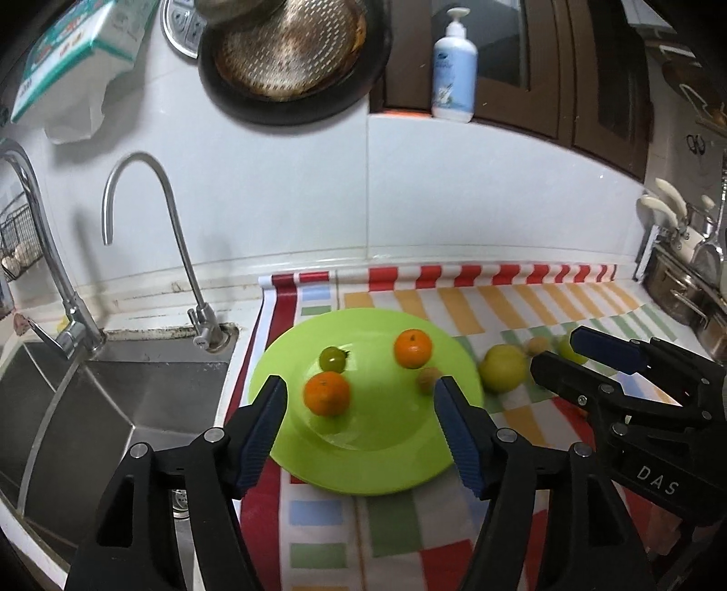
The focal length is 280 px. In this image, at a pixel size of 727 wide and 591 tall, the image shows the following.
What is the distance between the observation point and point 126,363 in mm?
310

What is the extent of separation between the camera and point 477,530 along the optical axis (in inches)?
5.90

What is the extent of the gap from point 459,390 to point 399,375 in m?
0.182

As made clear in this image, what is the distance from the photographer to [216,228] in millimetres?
349

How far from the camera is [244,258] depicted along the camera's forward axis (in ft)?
1.258

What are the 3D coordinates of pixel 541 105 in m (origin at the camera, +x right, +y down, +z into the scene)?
(0.328, -0.368, 0.320)

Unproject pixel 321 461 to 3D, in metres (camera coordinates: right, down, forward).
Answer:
(-0.030, 0.121, 0.197)

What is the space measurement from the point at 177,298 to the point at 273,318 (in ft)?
0.603

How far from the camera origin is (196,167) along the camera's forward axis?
0.292 metres

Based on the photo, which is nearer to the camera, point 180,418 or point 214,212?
point 180,418

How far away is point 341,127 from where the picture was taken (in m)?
0.292

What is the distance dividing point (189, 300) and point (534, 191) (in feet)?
1.918

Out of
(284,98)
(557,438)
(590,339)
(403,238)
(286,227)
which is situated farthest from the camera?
(403,238)

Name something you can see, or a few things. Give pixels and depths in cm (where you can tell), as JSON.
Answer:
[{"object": "small tan fruit", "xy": [428, 380]}, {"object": "tissue pack", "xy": [77, 55]}, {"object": "lime-green plate", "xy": [386, 459], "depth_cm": 20.1}, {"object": "steel sink", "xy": [105, 409]}, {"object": "soap bottle", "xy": [455, 68]}, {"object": "small green fruit", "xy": [333, 358], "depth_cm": 27.1}]

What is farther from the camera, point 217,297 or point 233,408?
point 217,297

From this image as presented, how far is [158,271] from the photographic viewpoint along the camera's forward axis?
0.371m

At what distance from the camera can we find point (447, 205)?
368mm

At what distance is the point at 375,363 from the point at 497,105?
1.476ft
